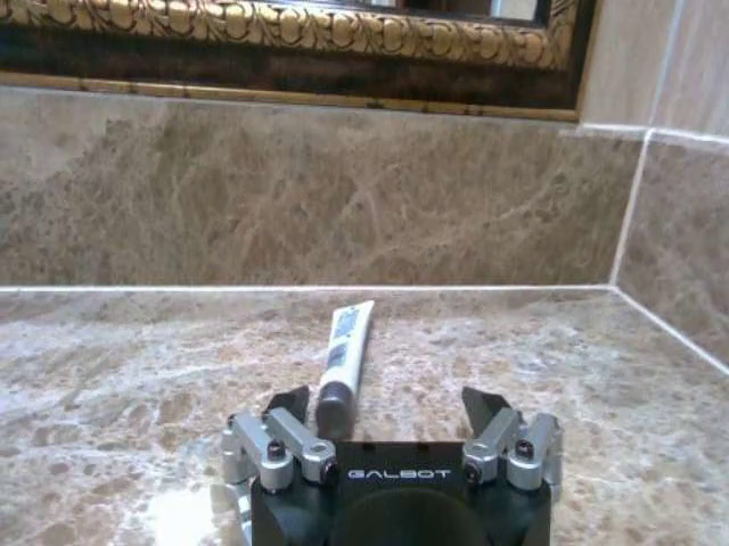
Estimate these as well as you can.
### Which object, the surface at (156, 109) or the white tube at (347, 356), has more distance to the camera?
the surface at (156, 109)

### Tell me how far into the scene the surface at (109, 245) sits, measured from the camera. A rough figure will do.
12 in

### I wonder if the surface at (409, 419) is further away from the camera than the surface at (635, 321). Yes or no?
no

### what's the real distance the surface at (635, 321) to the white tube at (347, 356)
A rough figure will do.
11 in

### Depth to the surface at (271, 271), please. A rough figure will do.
13 in

